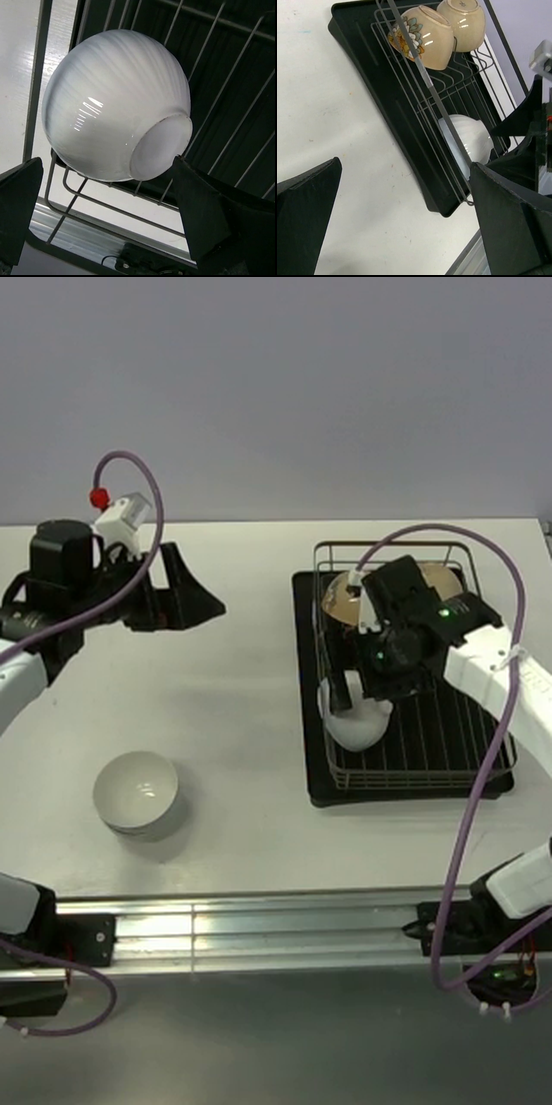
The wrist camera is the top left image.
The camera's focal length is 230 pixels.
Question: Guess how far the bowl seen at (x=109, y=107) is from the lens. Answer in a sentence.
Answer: That's 12.9 centimeters.

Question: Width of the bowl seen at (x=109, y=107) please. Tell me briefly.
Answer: About 10.1 centimeters across.

